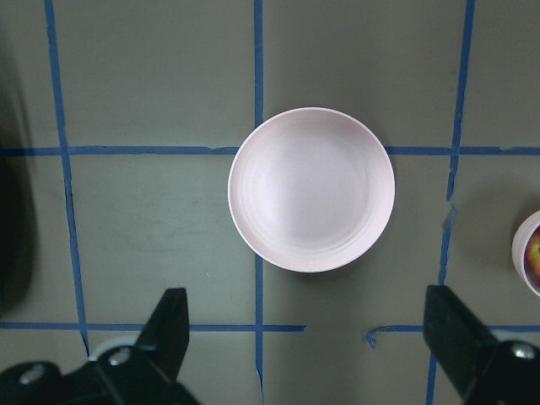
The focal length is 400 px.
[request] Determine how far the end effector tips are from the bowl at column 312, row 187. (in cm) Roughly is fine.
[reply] 33 centimeters.
